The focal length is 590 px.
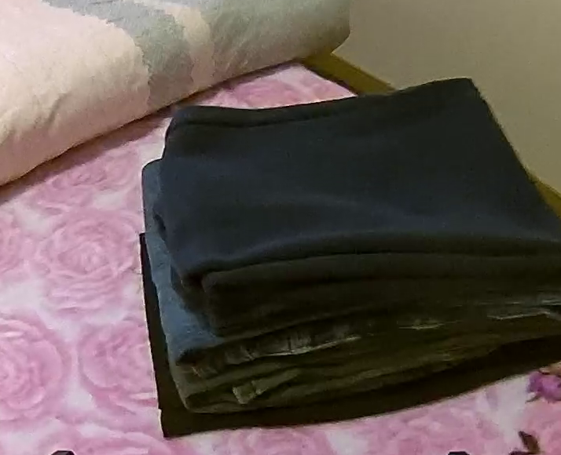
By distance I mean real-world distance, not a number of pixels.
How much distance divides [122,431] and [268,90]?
1.645 ft

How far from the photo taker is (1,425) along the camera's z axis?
41.6cm

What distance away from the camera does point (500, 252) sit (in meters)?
0.40

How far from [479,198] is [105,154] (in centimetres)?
44.2

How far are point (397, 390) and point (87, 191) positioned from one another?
402 mm

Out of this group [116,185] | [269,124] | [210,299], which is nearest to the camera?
[210,299]

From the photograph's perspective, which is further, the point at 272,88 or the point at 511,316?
the point at 272,88

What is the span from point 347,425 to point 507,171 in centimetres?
25.6

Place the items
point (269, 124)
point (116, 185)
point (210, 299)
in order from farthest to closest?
point (116, 185), point (269, 124), point (210, 299)

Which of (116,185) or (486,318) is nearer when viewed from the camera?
(486,318)

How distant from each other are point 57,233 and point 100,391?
0.670 ft

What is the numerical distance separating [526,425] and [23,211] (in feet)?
1.81

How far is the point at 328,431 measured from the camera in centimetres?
43.5

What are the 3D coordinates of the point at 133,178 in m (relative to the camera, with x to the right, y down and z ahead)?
(-0.167, -0.059, 0.652)

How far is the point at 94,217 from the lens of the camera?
0.60 m

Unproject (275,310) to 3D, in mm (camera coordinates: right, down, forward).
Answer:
(-3, 52, 362)

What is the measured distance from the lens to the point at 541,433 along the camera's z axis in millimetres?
445

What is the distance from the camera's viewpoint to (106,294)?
530 mm

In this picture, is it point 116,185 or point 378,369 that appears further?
point 116,185

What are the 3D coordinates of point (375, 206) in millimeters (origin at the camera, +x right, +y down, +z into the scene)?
(67, -15, 409)

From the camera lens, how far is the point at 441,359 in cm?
41.8

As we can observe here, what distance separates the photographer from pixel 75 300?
0.52m

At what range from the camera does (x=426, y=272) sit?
38.2 centimetres
